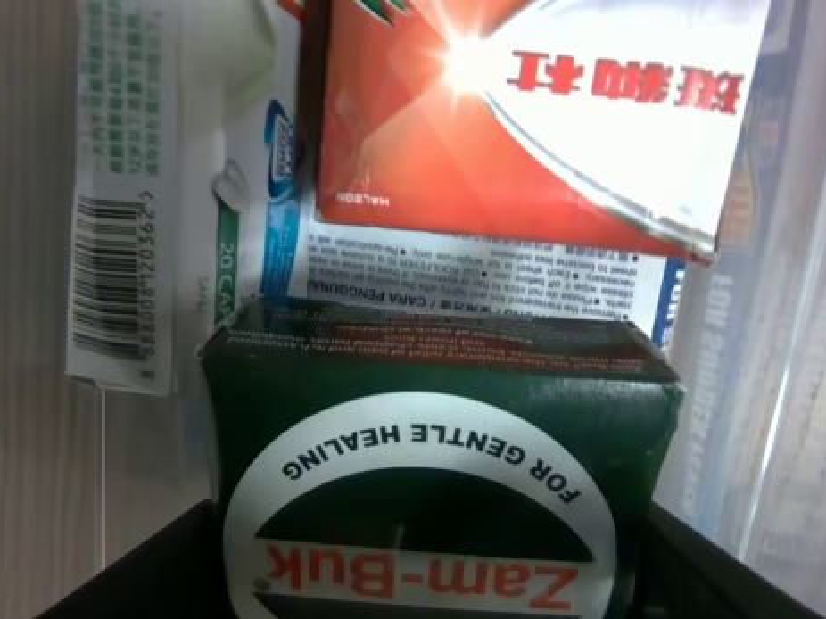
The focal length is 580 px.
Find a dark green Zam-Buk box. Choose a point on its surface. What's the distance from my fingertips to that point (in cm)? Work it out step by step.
Where the fingertips would meet: at (405, 528), depth ≈ 9.5 cm
Dark green Zam-Buk box: at (445, 443), depth ≈ 7.7 cm
Forward = object depth - fingertip depth = 7.7 - 9.5 = -1.8 cm
Right of the fingertips ≈ 0.5 cm
Down from the fingertips ≈ -1.8 cm
Total distance = sqrt(forward^2 + right^2 + down^2) = sqrt((-1.8)^2 + 0.5^2 + (-1.8)^2) = 2.6 cm
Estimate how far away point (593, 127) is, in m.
0.090
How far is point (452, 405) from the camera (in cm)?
7.5
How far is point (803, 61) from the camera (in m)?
0.137
